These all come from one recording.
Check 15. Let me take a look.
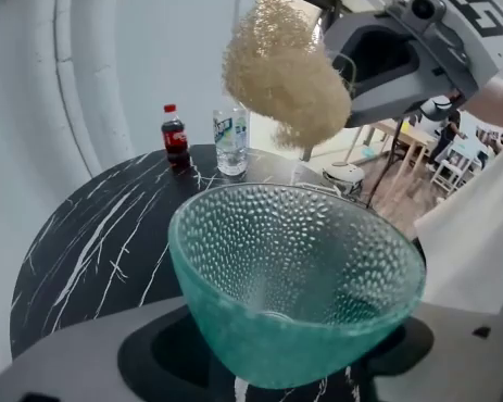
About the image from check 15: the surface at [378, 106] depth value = 72 mm
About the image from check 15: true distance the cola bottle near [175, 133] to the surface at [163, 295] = 355 mm
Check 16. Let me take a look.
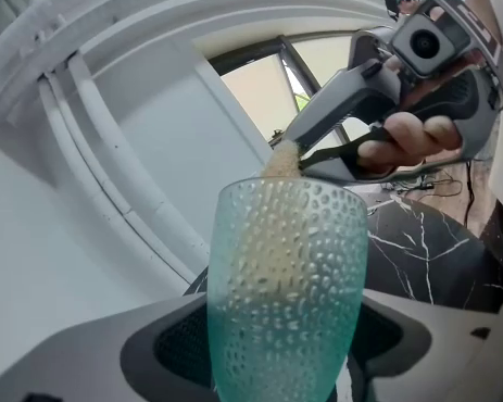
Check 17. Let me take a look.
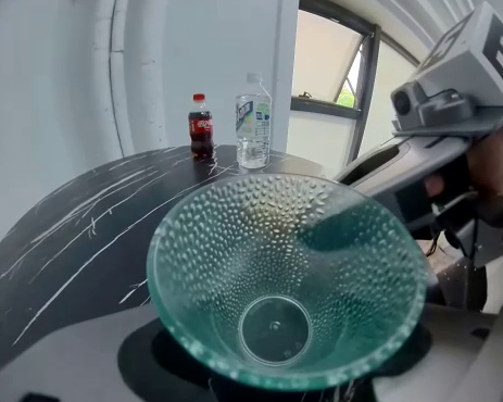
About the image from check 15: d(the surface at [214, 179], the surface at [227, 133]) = 112 mm
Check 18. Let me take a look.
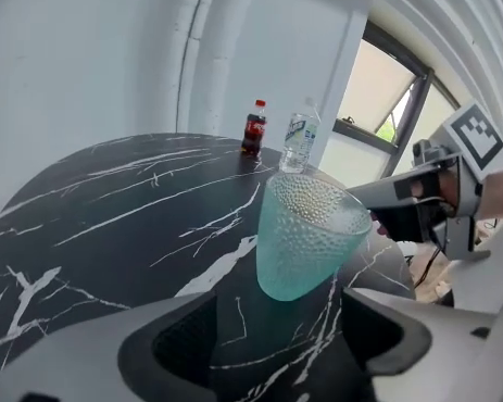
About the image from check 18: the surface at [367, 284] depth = 156 mm
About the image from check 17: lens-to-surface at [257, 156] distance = 357 mm
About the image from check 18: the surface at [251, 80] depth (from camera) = 715 mm
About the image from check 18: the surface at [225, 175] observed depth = 342 mm
